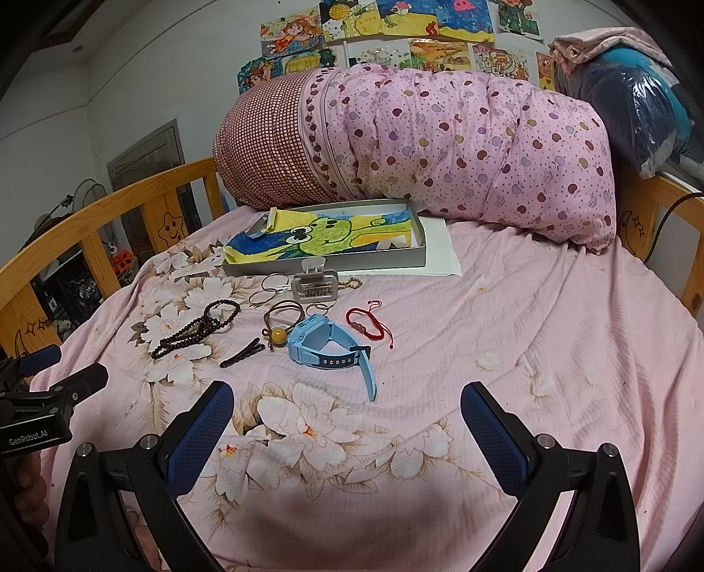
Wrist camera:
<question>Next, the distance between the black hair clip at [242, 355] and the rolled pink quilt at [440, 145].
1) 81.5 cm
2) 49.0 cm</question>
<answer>2) 49.0 cm</answer>
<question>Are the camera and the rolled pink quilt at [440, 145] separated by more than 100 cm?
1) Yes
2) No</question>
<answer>2) No</answer>
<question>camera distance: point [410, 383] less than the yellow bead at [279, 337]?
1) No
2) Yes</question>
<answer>2) Yes</answer>
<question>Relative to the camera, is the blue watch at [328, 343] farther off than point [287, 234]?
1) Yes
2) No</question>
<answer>2) No</answer>
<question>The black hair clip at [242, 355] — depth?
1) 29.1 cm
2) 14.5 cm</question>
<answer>1) 29.1 cm</answer>
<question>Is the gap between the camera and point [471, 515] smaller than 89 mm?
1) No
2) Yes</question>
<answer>1) No</answer>
